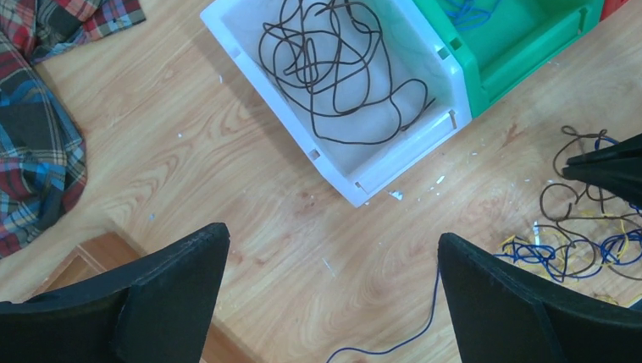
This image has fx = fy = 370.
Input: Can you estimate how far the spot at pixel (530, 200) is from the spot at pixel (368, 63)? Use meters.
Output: 0.195 meters
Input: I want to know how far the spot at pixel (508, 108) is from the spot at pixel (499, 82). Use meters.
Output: 0.052 meters
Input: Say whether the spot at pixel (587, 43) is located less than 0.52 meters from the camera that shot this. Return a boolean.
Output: True
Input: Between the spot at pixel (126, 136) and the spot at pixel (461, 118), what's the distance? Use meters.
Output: 0.298 meters
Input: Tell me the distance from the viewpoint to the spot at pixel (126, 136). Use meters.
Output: 0.345 meters
